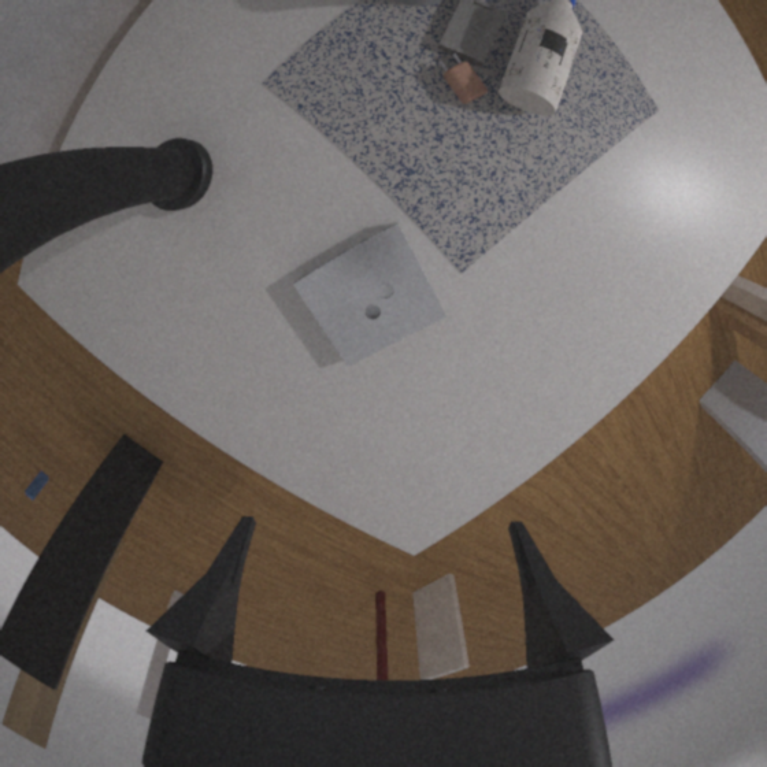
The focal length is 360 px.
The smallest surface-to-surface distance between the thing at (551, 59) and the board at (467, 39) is 2 centimetres.
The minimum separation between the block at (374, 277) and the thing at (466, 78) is 16 centimetres.
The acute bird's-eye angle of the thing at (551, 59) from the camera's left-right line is 72°.
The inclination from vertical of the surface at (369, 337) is 90°.
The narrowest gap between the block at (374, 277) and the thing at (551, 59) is 19 centimetres.
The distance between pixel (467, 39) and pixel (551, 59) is 10 centimetres.
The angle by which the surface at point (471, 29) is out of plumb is 90°.
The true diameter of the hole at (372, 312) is 2 centimetres.
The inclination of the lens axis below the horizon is 60°.
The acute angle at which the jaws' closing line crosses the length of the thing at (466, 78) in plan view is 55°.
